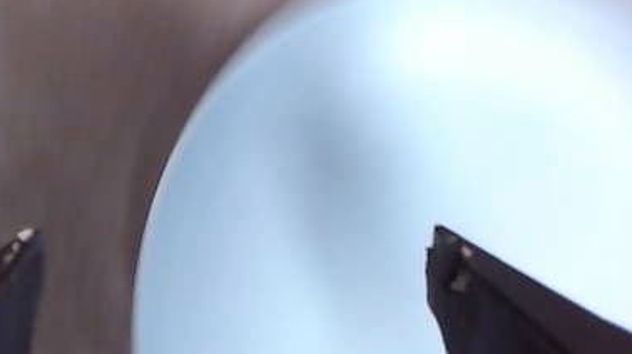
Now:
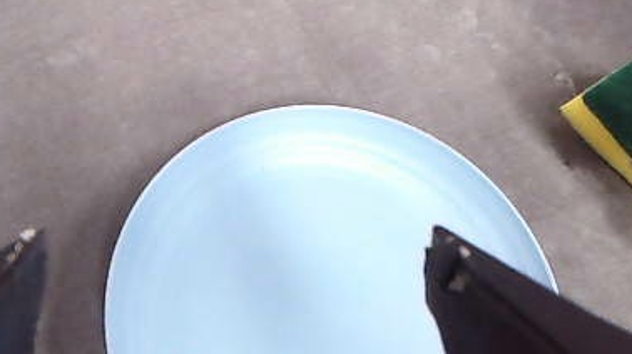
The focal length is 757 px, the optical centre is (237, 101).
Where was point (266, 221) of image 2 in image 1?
[379, 155]
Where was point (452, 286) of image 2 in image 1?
on the gripper
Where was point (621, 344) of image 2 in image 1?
on the gripper
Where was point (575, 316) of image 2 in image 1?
on the gripper
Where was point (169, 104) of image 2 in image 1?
out of view
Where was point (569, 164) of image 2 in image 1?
out of view
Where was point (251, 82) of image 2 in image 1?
out of view
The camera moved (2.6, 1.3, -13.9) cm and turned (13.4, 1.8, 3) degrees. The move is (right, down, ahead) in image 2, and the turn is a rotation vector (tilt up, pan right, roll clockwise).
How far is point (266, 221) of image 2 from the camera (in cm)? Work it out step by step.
In image 1: (379, 155)
Lens distortion: small
Without the rotation = (379, 155) rotated by (-13.4, -1.8, -3) degrees = (368, 331)
Parallax in y = 331 - 221 = 110 px
Pixels from centre = 331 - 101 = 230 px
Depth = (focal length * move down - pixels from centre * move ahead) / parallax = (757 * 1.3 - 230 * (-13.9)) / 110 = (984.1 - (-3197)) / 110 = 4181.1 / 110 = 38.0 cm
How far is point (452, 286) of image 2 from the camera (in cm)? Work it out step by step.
In image 1: it moves with the camera, so can't triangulate
Depth ≈ 11.8 cm
